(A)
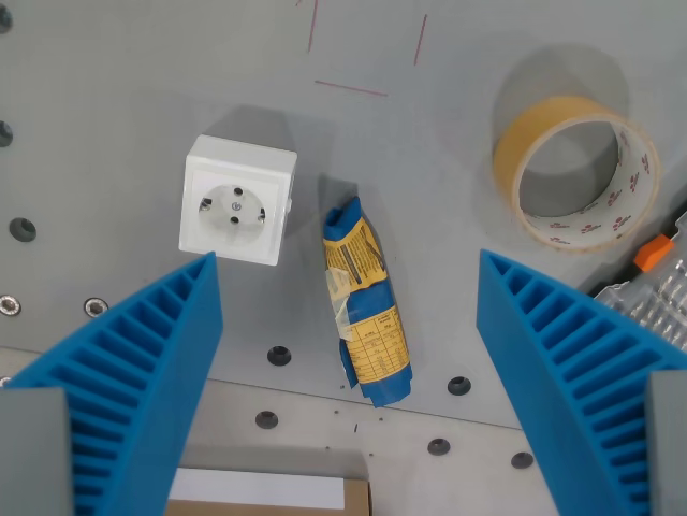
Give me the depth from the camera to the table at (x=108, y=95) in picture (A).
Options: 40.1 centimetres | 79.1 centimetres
40.1 centimetres
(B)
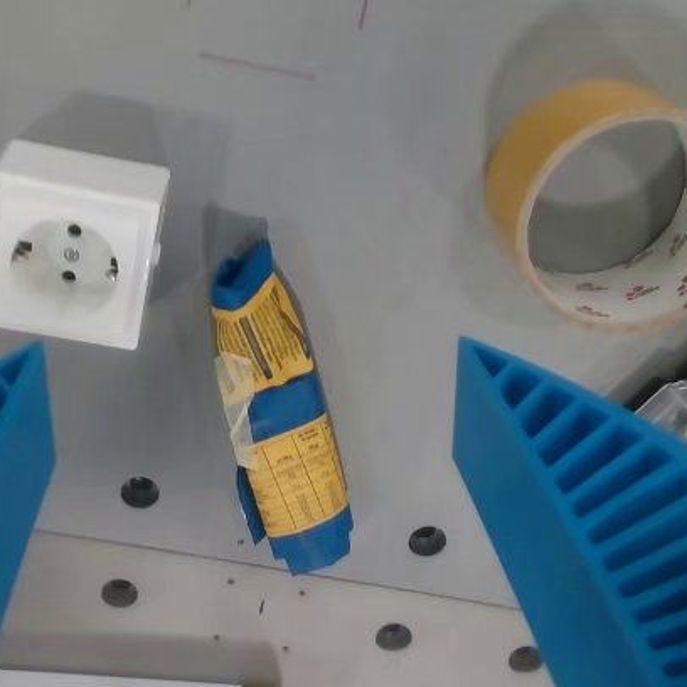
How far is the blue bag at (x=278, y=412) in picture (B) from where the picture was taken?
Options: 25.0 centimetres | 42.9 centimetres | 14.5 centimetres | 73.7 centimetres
42.9 centimetres
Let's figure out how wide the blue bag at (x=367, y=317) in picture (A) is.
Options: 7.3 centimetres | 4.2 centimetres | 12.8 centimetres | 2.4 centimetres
4.2 centimetres
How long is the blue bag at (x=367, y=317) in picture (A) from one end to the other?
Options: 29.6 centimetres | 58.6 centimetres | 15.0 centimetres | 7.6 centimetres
15.0 centimetres
